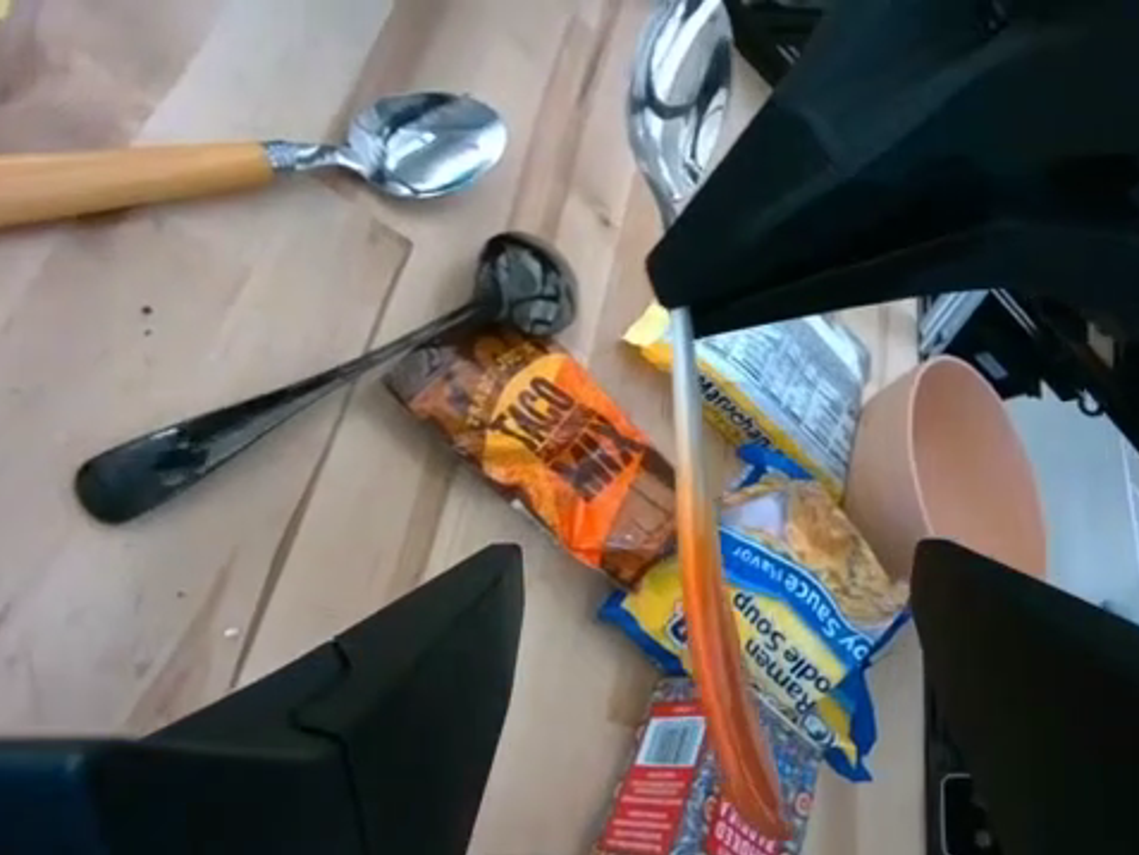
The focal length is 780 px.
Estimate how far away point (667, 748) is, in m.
0.28
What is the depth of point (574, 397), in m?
0.30
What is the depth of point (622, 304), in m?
0.36
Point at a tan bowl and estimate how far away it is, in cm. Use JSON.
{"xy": [939, 481], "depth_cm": 46.4}
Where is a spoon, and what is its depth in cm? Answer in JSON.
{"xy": [163, 462], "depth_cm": 21.0}
